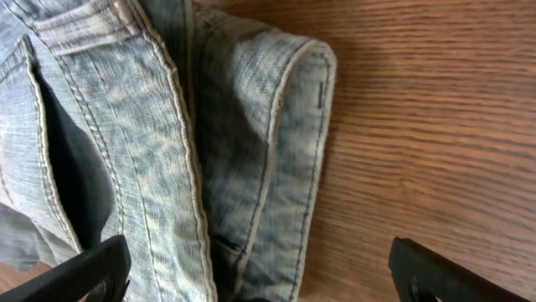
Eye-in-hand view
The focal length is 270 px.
<question>how about the denim near 159,92, up or down from the gripper axis in the gripper cam?</question>
<answer>up</answer>
<question>how about the waistband near 94,24, up or down from the gripper axis in the gripper cam?</question>
<answer>up</answer>
<question>how much left or right till im lined up with the denim near 159,92
Answer in metres. Round it. Count right as positive.</question>
<answer>-0.04</answer>
